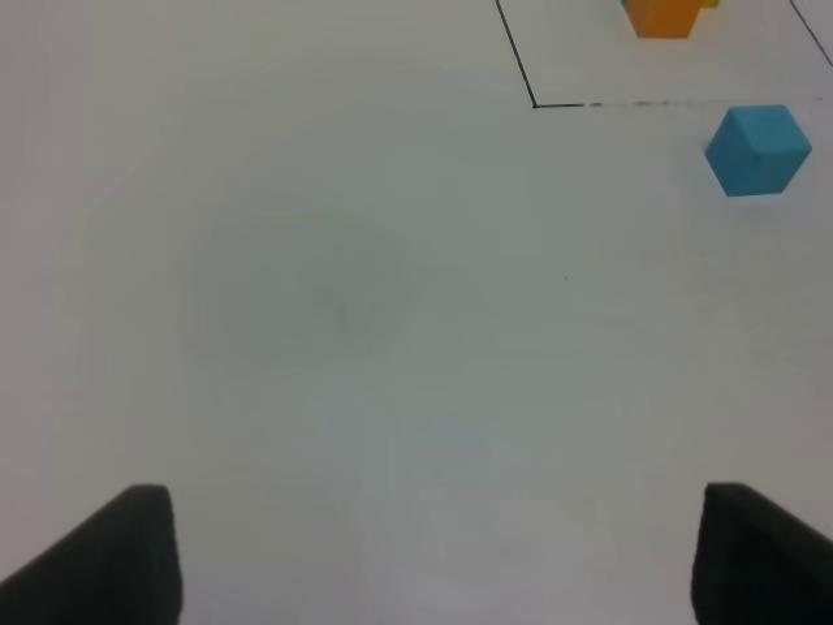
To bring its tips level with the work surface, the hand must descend 22.6 centimeters.
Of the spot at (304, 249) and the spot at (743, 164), the spot at (743, 164) is higher.
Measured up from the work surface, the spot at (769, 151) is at 3.9 centimeters.
